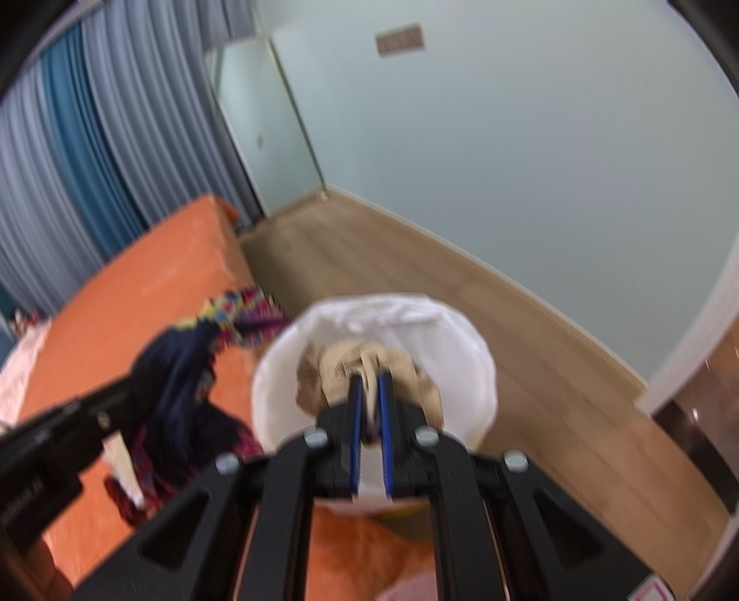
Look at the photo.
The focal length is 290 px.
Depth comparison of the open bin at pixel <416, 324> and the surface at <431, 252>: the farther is the surface at <431, 252>.
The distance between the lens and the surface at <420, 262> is 1214 millimeters.
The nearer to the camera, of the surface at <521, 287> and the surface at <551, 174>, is the surface at <551, 174>.
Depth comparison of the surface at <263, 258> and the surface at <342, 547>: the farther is the surface at <263, 258>.
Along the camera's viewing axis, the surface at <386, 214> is 1436 millimeters out.
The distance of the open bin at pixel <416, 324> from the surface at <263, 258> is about 1395 millimeters.
